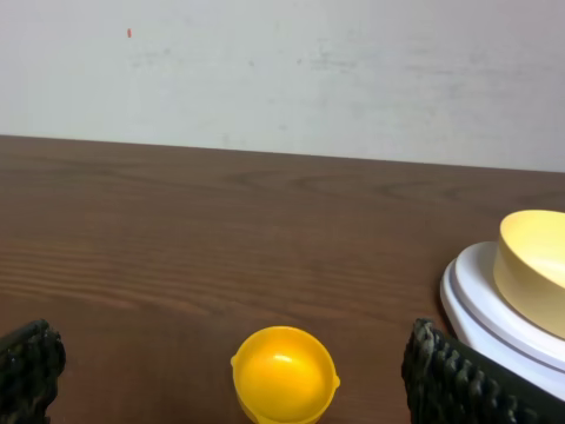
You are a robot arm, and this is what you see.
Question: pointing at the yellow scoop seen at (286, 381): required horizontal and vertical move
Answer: 0.03 m to the right and 0.15 m down, roughly.

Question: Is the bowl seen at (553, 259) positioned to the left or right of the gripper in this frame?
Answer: Should be right.

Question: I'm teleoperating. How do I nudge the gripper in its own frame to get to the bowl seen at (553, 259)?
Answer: In the end effector's own frame, reaching the bowl seen at (553, 259) takes a move of 0.27 m to the right, 0.10 m down and 0.20 m forward.

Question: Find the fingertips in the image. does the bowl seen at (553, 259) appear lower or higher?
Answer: The bowl seen at (553, 259) is higher in the image.

